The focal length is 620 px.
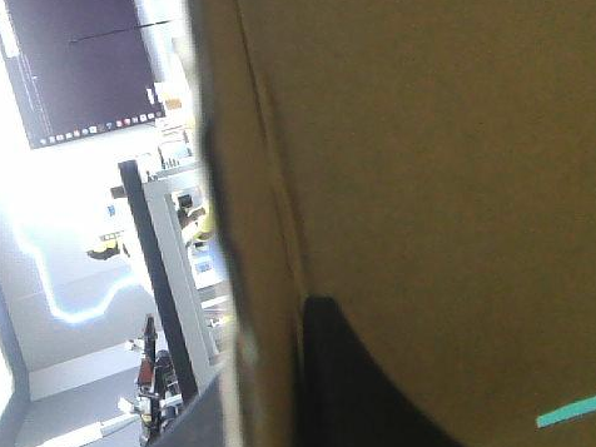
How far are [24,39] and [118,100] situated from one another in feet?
3.04

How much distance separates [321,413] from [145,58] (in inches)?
230.81

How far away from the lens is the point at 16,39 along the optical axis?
17.056ft

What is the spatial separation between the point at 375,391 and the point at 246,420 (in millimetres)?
18

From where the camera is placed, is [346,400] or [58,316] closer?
[346,400]

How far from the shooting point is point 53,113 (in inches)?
219.78

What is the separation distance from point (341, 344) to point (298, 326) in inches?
0.61

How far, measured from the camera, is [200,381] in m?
2.07

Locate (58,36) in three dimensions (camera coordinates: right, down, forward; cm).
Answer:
(-208.1, -162.3, 528.8)

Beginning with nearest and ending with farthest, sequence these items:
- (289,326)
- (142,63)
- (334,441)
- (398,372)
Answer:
1. (334,441)
2. (289,326)
3. (398,372)
4. (142,63)

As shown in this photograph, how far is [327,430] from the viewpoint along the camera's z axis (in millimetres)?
77

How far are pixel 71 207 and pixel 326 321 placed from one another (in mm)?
6172

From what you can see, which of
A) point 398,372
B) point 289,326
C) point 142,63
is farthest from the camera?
point 142,63

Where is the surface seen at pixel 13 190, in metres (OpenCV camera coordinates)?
(-2.633, -0.305, 5.722)

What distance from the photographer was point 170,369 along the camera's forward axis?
2.36m

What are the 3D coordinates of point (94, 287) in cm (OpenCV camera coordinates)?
(-198.6, 62.0, 609.6)

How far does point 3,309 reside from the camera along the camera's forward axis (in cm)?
590.0

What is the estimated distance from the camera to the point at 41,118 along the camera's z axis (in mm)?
5571

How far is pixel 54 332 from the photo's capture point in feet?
20.08

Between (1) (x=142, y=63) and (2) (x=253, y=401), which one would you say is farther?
(1) (x=142, y=63)

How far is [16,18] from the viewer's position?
513.7cm

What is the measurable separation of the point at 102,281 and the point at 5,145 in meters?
1.55

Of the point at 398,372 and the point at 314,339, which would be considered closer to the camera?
the point at 314,339
